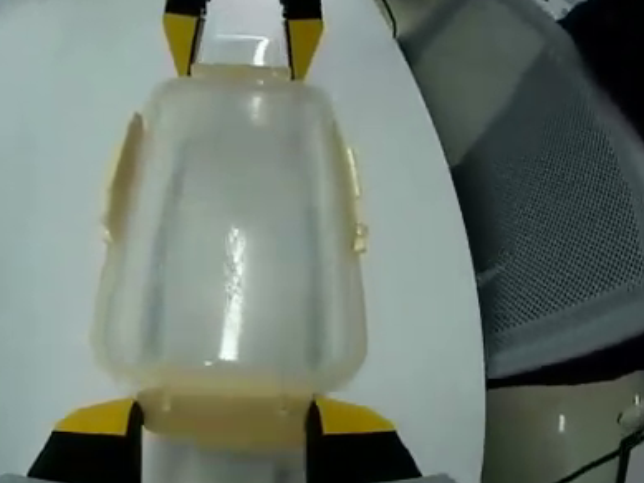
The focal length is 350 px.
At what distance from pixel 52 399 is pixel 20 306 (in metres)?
0.074

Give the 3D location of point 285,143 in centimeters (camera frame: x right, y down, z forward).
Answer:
(-2.2, -6.4, 22.3)

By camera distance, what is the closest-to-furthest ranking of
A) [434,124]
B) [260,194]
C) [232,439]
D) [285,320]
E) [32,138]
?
[232,439], [285,320], [260,194], [32,138], [434,124]

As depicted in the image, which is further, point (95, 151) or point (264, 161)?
point (95, 151)

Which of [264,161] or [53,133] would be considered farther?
[53,133]

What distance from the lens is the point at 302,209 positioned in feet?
0.702

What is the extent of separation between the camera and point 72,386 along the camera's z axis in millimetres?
166

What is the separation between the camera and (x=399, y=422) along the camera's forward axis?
0.204 m

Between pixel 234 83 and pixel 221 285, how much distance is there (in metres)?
0.122

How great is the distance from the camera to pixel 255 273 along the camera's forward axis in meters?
0.193

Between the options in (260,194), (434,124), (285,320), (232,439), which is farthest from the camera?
(434,124)

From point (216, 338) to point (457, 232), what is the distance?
0.212 meters

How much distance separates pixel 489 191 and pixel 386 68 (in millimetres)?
192

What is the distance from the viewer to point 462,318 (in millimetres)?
248

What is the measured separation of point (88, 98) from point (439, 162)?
1.169 ft

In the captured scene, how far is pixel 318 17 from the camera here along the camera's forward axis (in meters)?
0.176

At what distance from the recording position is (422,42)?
0.412 meters

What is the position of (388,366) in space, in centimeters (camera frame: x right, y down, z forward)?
(4.7, 8.1, 22.0)

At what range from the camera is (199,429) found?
4.23 inches

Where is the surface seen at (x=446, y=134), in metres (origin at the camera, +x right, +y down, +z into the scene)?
(0.149, -0.119, 0.376)

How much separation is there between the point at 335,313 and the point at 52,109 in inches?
13.25

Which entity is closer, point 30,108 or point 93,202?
point 93,202

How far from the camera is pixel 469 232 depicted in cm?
31.7
